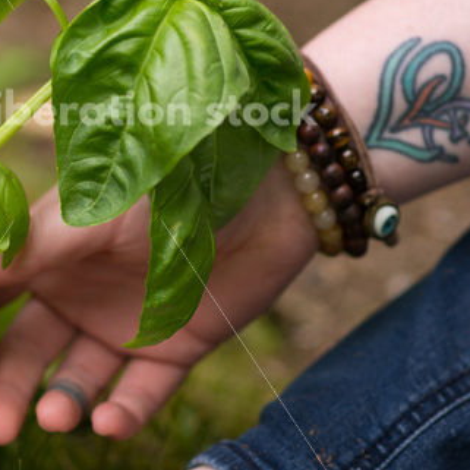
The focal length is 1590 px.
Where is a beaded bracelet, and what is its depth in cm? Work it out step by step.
Position in the image: (338, 177)
Opposite edges: (305, 57), (363, 252)
Span in the image = sqrt((363 - 305)**2 + (252 - 57)**2) = 203 px
Real span ~ 7.4 cm
Distance = focal length * real span / span in the image = 1590 * 7.4 / 203 = 58.0 cm
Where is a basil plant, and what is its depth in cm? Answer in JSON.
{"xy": [109, 128], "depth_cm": 47.4}
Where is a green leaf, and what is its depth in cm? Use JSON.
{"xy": [138, 95], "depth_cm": 47.3}
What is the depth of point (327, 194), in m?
0.584
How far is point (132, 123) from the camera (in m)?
0.473
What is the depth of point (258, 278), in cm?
59.9
